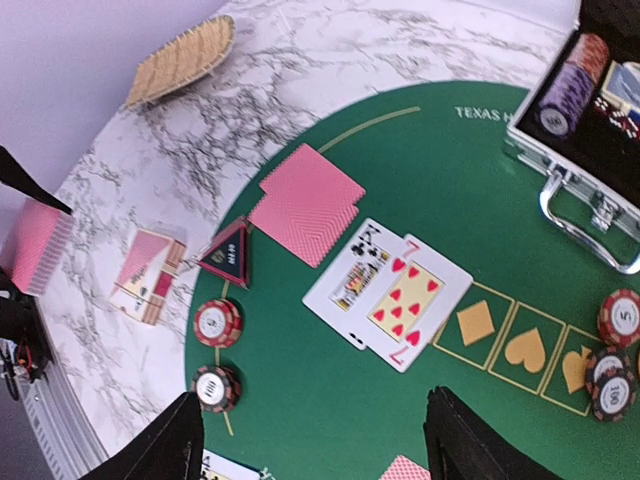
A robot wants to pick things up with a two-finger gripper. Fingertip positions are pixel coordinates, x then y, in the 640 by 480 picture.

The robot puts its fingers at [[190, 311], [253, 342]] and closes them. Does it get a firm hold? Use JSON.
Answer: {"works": true}

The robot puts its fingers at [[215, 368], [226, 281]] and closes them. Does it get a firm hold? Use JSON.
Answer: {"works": false, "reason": "blocked"}

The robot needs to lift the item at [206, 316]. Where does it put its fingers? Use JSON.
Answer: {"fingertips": [[210, 358], [231, 289]]}

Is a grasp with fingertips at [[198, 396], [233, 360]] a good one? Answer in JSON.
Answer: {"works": true}

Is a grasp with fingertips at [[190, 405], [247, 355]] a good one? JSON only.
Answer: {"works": true}

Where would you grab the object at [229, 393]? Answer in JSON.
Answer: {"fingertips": [[203, 405], [241, 364]]}

